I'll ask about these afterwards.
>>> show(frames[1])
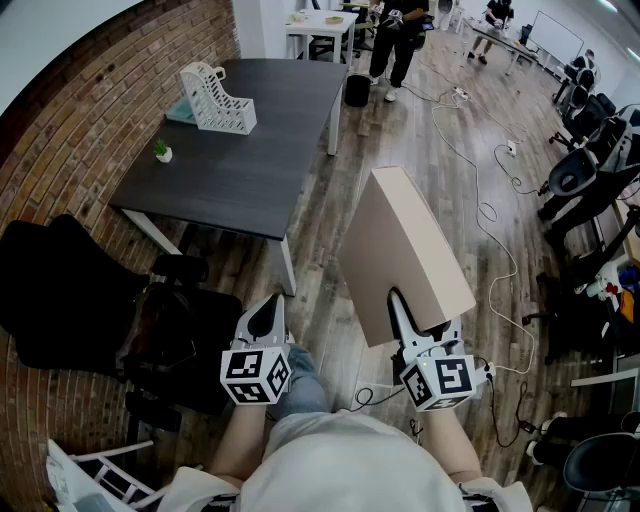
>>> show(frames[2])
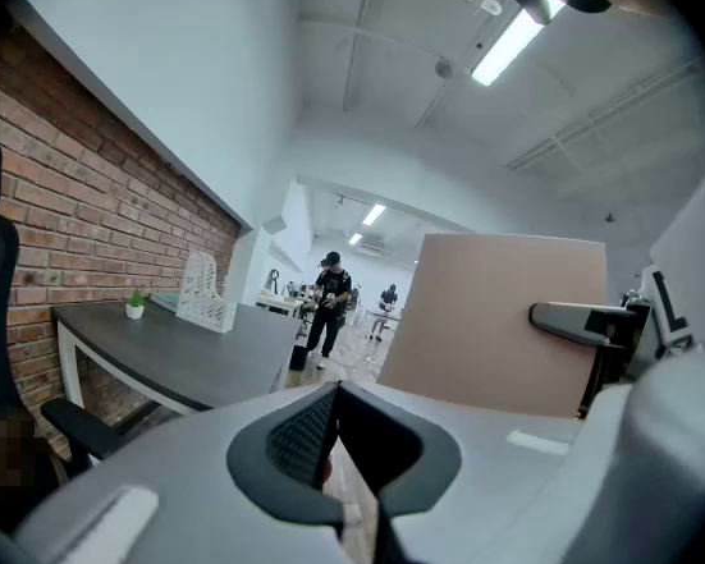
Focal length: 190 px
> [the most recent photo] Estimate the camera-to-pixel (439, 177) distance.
2.07 m
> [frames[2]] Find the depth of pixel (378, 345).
4.63 m
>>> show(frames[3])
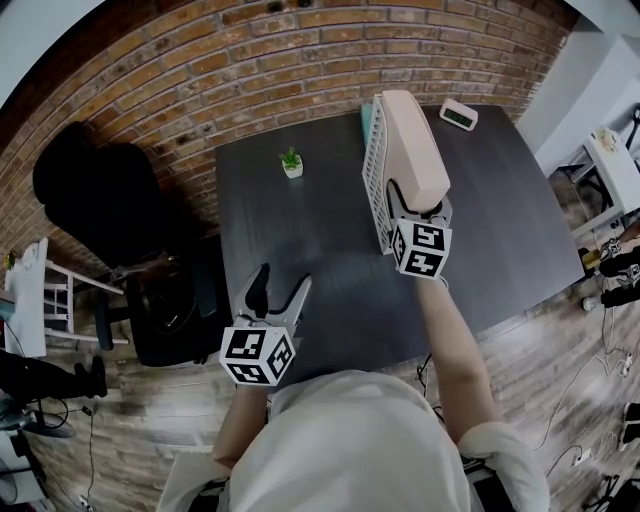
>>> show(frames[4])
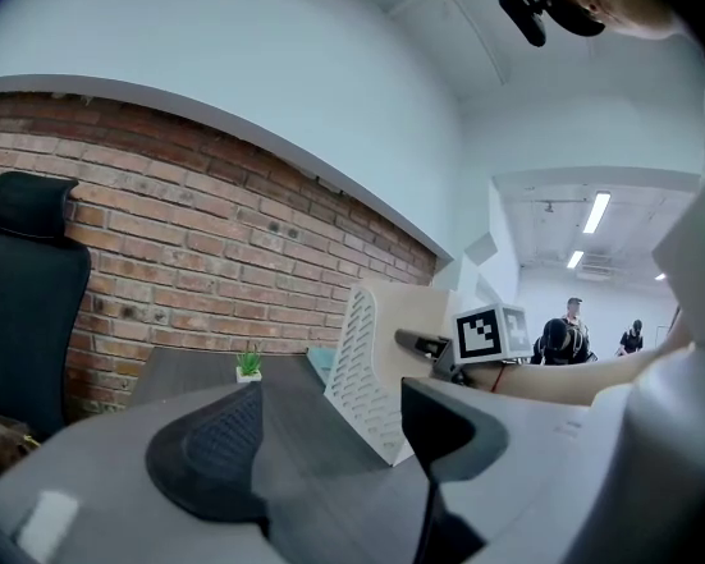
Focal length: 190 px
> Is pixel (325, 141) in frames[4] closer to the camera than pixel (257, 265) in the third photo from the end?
yes
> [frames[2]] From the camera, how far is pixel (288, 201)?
1.82 m
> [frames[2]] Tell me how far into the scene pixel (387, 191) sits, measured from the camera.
1.97 m
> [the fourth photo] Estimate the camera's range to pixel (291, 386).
0.46 m
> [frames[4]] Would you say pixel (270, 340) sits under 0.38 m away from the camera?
no
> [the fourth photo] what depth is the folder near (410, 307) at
0.34 m
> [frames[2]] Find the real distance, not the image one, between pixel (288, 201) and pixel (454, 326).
1.99 m
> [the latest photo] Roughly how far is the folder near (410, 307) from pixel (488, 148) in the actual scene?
1.71 m
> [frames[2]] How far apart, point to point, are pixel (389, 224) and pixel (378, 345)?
3.07 m
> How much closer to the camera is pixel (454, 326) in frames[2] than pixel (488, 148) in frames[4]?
0.98 m
